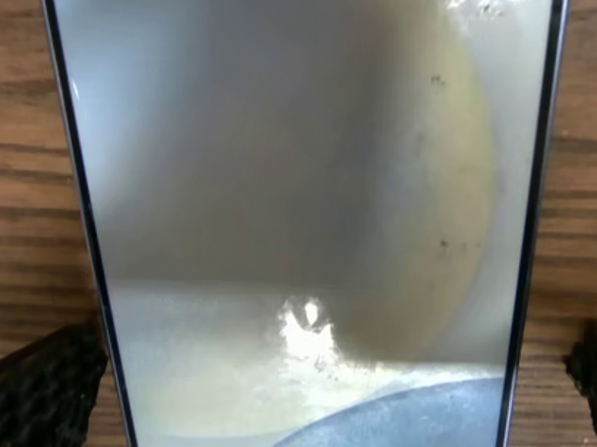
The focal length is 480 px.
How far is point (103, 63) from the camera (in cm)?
7.6
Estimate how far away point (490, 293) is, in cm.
8.9
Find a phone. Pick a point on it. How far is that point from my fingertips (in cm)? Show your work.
Where the fingertips would meet: at (322, 352), depth ≈ 9.5 cm
Phone: at (307, 60), depth ≈ 7.5 cm
Forward = object depth − fingertip depth = 7.5 − 9.5 = -2.0 cm
Right of the fingertips ≈ -0.2 cm
Down from the fingertips ≈ -5.3 cm
Straight-line distance = √(forward² + right² + down²) = √((-2.0)² + (-0.2)² + (-5.3)²) = 5.7 cm
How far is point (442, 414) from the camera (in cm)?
9.6
